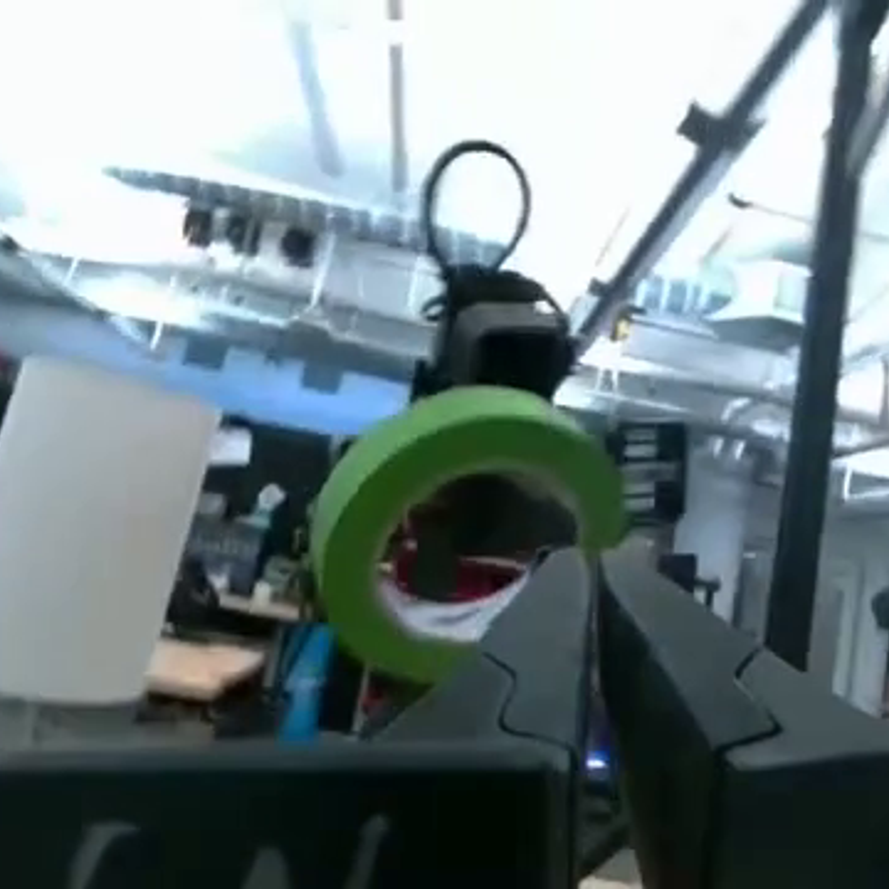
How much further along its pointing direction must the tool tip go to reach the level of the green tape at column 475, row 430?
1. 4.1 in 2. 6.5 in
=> 2.
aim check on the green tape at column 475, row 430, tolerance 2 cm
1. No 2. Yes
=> 1.
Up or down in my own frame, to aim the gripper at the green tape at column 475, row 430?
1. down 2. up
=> 1.
